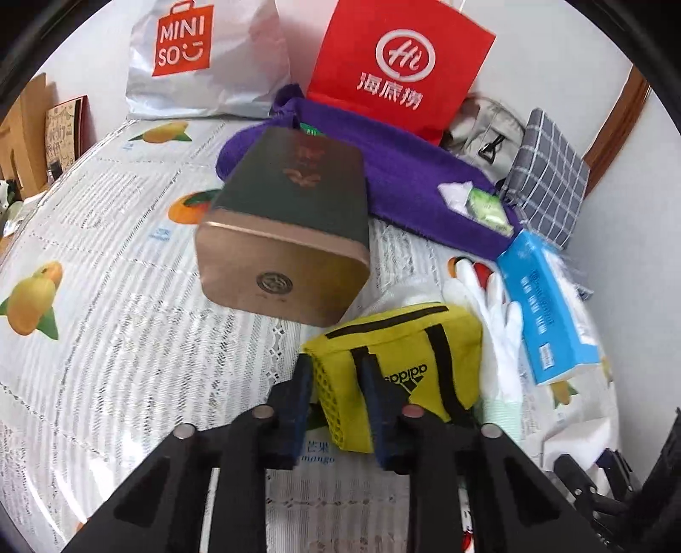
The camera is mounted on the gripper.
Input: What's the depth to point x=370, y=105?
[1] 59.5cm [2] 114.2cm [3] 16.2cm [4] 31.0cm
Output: 4
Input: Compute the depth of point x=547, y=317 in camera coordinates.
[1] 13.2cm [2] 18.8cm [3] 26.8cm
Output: 2
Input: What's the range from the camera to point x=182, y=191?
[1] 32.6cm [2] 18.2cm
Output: 2
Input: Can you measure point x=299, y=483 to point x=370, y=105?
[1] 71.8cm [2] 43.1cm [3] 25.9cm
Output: 2
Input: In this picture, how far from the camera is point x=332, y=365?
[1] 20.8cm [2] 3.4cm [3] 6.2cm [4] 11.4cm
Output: 4
